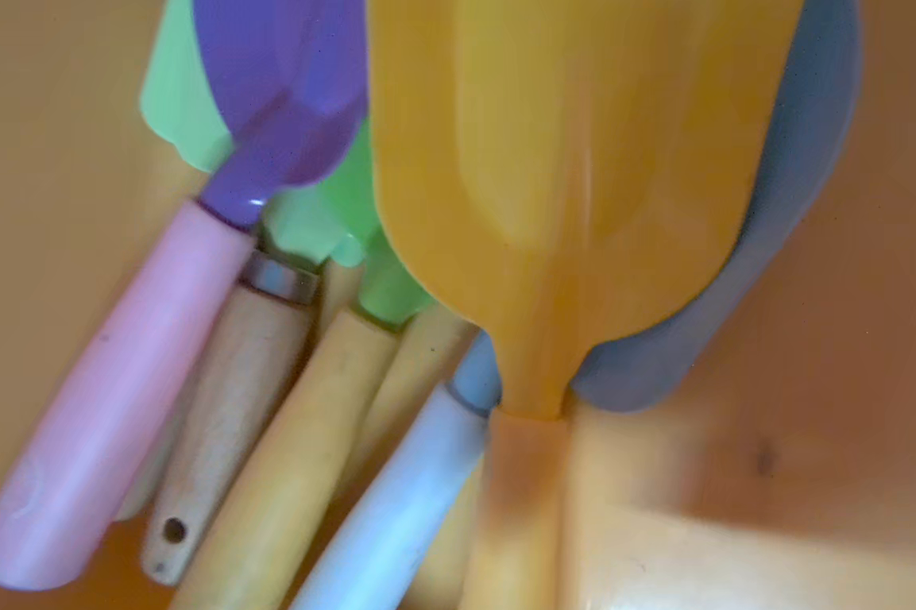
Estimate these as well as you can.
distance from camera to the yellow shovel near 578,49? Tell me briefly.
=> Maybe 8.9 cm.
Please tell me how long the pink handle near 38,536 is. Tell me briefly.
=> 10.0 cm, roughly.
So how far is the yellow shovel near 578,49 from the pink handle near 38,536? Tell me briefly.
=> Looks like 16.0 cm.
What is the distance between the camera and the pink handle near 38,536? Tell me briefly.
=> 13.1 cm from the camera.
